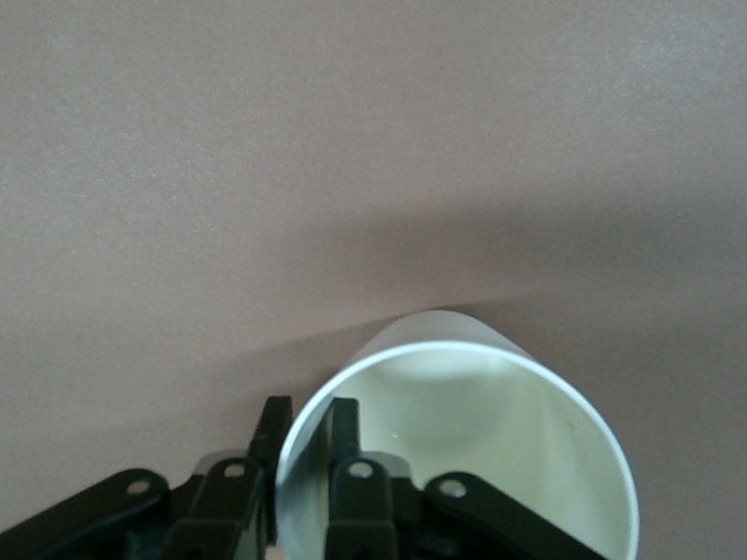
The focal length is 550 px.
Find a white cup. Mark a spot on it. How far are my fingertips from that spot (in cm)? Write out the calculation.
Where the fingertips would meet: at (309, 450), depth: about 16.4 cm
White cup: at (453, 398), depth: about 18.8 cm
Forward = object depth - fingertip depth = 18.8 - 16.4 = 2.4 cm
Right of the fingertips: about 4.8 cm
Down from the fingertips: about -0.9 cm
Total distance = sqrt(forward^2 + right^2 + down^2) = sqrt(2.4^2 + 4.8^2 + (-0.9)^2) = 5.4 cm
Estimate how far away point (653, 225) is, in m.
0.194
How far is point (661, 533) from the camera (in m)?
0.202
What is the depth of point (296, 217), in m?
0.196
